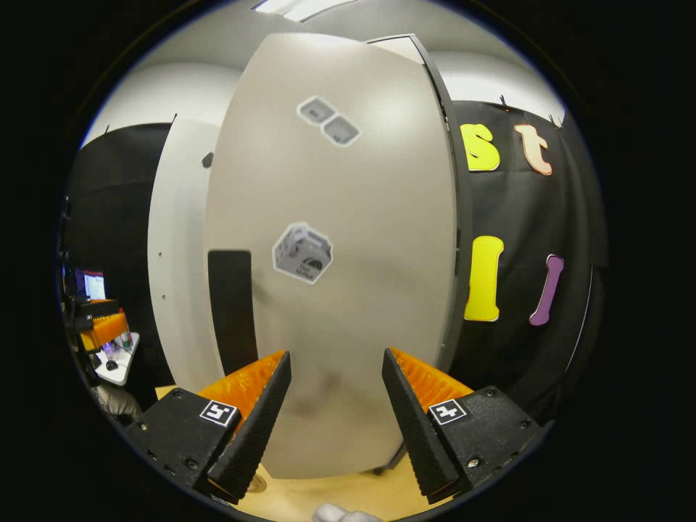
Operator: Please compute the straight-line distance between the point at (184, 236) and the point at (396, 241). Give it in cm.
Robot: 45.0 centimetres
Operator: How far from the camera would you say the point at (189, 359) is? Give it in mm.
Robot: 395 millimetres
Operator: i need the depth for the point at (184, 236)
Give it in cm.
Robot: 38.8 centimetres
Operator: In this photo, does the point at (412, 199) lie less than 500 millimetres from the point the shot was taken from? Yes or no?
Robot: yes
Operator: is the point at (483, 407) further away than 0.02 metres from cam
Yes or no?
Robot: yes
